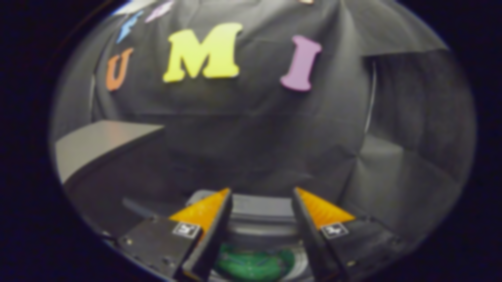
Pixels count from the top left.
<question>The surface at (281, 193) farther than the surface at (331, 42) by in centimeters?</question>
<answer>36.5 cm</answer>
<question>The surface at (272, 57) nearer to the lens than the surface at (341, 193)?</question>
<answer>yes</answer>
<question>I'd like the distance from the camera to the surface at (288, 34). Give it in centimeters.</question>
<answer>44.7 cm</answer>
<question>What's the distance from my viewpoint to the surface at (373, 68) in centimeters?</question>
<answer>38.8 cm</answer>
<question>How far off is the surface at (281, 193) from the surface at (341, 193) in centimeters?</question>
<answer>35.4 cm</answer>
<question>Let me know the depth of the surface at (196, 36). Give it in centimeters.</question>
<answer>44.2 cm</answer>
